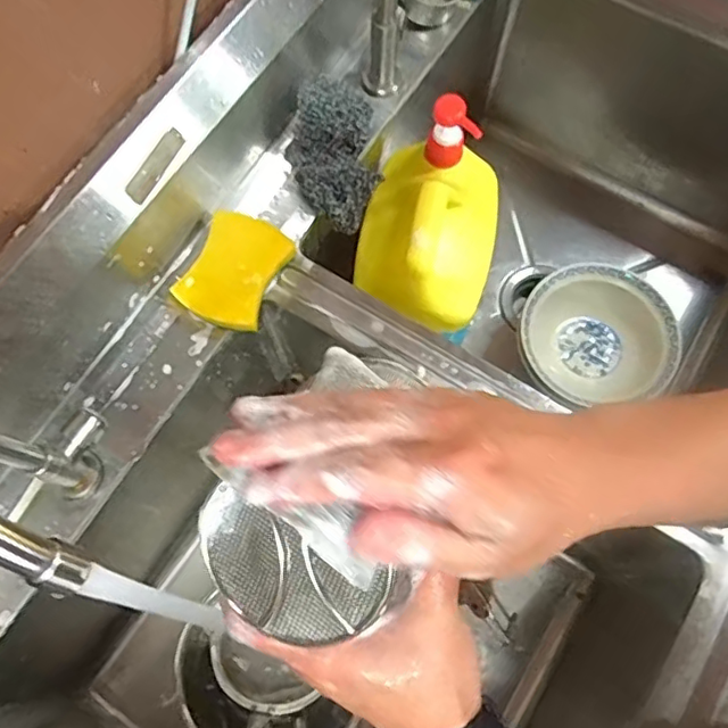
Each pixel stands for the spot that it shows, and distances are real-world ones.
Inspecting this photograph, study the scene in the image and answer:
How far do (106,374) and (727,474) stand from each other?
1.575ft

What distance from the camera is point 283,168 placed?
2.067 ft

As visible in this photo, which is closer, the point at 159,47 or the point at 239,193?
the point at 159,47

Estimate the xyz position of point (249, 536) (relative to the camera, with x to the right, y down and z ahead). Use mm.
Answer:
(-52, 79, 298)

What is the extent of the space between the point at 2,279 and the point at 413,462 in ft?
1.19

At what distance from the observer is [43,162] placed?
1.590 feet

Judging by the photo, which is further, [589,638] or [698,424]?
[589,638]

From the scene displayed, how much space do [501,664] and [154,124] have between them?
655mm

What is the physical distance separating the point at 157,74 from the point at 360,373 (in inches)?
14.41

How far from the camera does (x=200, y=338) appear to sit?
1.927ft

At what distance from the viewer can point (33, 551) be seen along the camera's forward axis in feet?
0.92

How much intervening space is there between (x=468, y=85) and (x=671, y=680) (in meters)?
0.77

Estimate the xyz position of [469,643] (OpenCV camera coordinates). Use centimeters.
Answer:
(5.0, 13.3, 31.0)

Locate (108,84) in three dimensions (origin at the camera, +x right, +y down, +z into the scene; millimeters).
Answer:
(-197, -216, 503)

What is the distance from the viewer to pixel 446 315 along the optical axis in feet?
2.14

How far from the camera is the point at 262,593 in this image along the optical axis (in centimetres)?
30.0

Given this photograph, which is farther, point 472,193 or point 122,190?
point 472,193

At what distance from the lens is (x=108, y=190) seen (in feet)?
1.64

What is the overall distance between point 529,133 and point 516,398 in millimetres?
531

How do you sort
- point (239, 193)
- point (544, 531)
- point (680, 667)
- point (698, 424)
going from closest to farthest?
point (544, 531) < point (698, 424) < point (680, 667) < point (239, 193)

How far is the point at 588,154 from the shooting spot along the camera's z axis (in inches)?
36.09

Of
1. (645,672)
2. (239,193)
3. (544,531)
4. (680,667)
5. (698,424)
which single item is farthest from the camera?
(645,672)

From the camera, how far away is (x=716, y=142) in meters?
0.80
